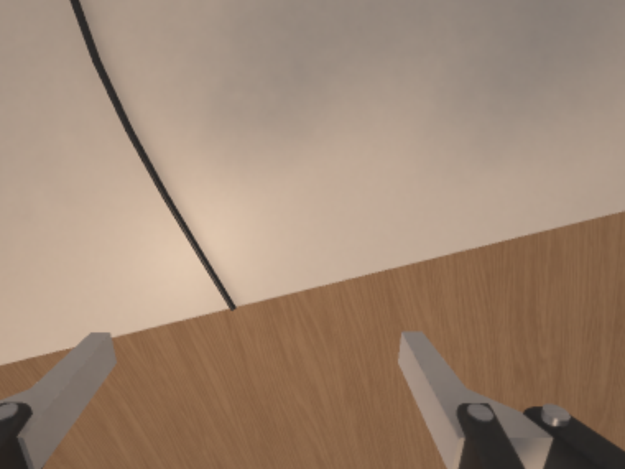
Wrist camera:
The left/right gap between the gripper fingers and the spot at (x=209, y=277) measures 4 cm left.
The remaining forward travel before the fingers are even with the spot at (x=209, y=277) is 11 cm.
